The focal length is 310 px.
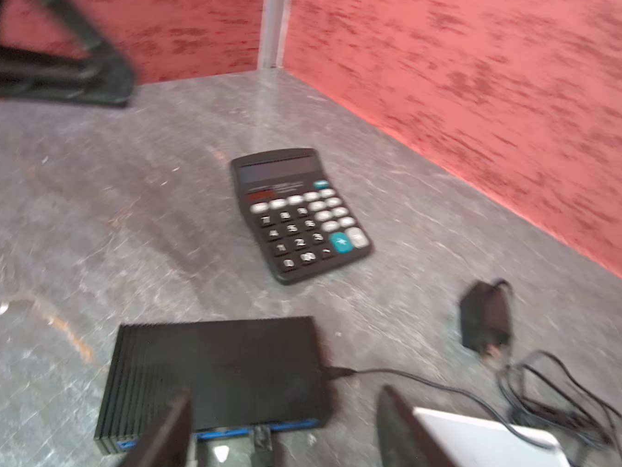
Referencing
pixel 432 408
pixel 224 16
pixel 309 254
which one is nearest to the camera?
pixel 432 408

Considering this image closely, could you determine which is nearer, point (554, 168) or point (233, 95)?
point (554, 168)

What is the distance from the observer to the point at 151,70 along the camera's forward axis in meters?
0.560

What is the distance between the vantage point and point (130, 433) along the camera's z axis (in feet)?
0.544

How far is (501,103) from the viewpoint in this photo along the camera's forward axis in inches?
18.24

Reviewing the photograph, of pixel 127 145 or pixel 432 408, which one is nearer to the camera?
pixel 432 408

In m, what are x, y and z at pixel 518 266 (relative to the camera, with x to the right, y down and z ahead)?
(0.242, 0.036, 0.395)

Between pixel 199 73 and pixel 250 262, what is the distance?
0.514m

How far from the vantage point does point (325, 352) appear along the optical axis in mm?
258

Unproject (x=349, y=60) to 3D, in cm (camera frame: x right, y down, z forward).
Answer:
(7.0, -31.2, 60.5)

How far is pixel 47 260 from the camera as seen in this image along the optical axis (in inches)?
9.71

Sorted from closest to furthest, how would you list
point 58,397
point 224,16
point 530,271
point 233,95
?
point 58,397, point 530,271, point 233,95, point 224,16

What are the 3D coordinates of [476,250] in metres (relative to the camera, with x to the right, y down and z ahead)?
(0.195, 0.019, 0.397)

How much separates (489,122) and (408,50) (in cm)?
17.0

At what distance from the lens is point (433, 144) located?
55.2cm

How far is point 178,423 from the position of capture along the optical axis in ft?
0.296

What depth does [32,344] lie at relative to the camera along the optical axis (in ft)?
0.665

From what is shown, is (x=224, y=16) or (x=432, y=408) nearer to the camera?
(x=432, y=408)

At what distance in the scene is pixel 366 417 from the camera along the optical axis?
0.233m

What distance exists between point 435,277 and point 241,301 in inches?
8.14

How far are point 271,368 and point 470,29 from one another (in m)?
0.497

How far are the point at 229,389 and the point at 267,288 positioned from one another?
0.101 meters

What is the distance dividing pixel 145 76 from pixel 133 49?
48 millimetres
